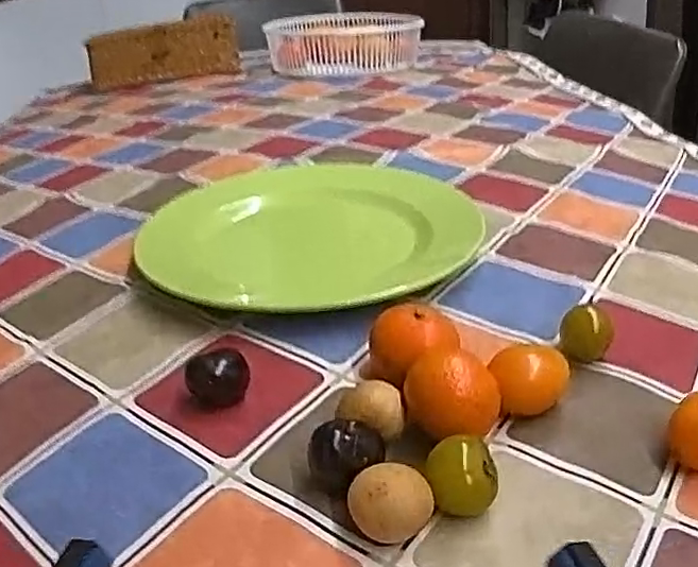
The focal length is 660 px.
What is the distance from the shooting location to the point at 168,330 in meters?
0.34

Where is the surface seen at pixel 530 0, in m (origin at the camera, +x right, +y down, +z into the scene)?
(0.663, -1.058, 2.193)

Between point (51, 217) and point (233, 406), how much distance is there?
32.4 centimetres

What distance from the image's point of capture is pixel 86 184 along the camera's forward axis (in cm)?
57.7

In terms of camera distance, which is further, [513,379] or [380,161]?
[380,161]

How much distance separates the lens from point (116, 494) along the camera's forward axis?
9.27 inches

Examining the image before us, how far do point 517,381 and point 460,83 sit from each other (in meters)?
0.73

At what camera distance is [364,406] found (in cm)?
24.7

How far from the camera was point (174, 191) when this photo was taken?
53.1 centimetres

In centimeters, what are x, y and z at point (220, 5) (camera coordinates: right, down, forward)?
(-28.1, -63.4, 136.7)

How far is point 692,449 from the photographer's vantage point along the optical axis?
0.23 m

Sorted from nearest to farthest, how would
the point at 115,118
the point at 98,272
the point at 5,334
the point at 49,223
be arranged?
1. the point at 5,334
2. the point at 98,272
3. the point at 49,223
4. the point at 115,118

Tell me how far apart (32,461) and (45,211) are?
0.33 metres

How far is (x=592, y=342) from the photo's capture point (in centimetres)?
29.2

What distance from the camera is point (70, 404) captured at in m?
0.29

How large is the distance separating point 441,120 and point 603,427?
19.96 inches

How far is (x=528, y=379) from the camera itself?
10.17 inches

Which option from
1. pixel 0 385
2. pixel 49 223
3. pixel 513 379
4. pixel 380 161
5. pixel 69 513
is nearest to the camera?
pixel 69 513

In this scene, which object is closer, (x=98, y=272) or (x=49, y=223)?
(x=98, y=272)

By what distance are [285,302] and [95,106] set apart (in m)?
0.75

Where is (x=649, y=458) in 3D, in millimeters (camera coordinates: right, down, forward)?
(124, 68, 242)

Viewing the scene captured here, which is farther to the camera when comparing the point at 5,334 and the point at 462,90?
the point at 462,90

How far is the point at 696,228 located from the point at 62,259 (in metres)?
0.47
